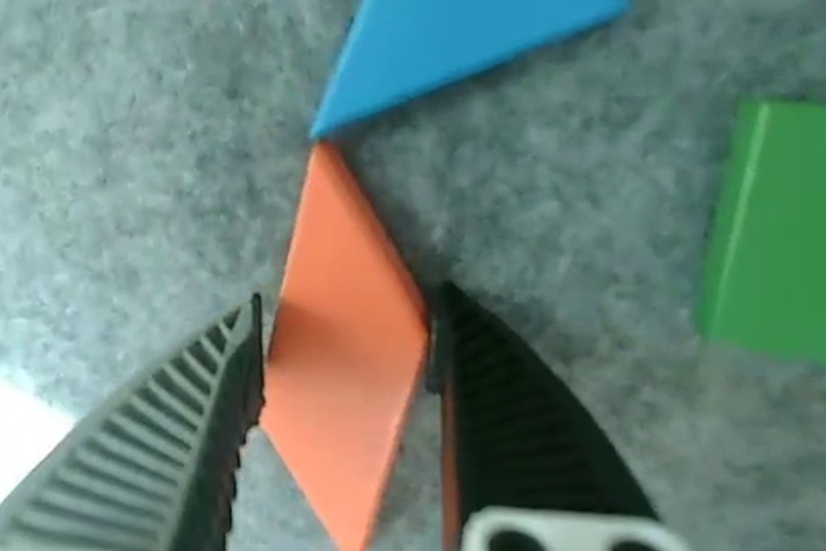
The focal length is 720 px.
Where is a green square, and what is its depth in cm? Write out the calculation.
Pixel: (782, 237)
Endpoints: (771, 101), (771, 353)
Size in pixels = 353 - 101 = 252 px
Physical size ≈ 3.5 cm
Depth = focal length · physical size / size in pixels = 720 · 3.5 / 252 = 10.0 cm
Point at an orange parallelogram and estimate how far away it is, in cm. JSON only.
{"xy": [342, 393], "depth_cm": 11.9}
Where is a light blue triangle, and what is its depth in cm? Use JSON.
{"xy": [454, 11], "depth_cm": 10.0}
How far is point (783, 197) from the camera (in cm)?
9.6
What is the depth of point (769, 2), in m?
0.097
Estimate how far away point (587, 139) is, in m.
0.104
